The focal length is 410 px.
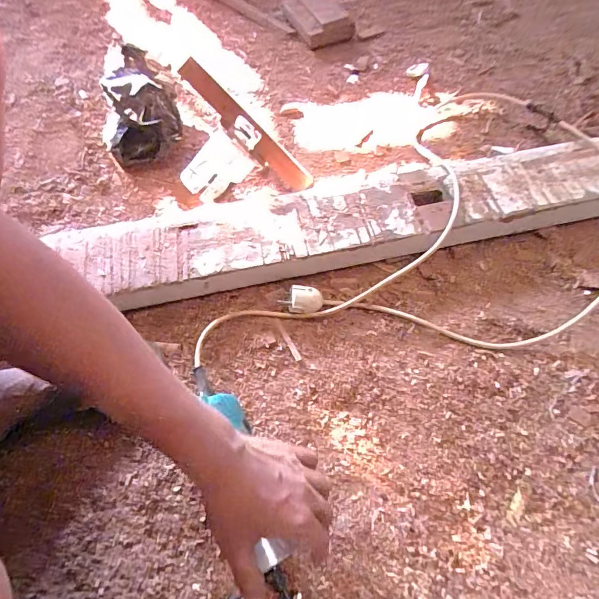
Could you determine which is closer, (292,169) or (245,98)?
(292,169)

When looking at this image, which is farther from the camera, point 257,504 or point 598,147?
point 598,147

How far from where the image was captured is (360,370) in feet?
1.71

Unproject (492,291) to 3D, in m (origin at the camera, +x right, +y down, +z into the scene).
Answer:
(0.275, -0.011, 0.579)

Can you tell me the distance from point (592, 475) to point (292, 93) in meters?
0.83

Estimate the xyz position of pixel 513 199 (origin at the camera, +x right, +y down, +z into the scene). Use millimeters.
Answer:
(315, -148, 598)

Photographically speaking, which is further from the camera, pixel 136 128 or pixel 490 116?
pixel 490 116

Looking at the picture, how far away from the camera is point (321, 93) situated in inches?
34.06

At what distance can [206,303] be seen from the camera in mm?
577

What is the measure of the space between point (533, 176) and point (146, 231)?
0.59 metres

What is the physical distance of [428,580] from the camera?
1.303 ft

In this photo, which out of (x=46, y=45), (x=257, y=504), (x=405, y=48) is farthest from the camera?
(x=46, y=45)

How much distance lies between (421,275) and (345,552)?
36.5 centimetres

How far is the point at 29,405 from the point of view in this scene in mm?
439

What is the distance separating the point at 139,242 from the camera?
571mm

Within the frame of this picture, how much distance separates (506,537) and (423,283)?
0.32 m

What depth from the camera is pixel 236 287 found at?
569 millimetres

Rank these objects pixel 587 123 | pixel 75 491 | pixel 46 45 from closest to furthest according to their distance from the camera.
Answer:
pixel 75 491
pixel 587 123
pixel 46 45

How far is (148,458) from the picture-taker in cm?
47.5

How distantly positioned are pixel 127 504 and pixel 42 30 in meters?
1.23

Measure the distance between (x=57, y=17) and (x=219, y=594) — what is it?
141.5cm

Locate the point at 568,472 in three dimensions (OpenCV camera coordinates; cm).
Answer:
(30.1, 19.4, 45.4)

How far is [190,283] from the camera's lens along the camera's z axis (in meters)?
0.54
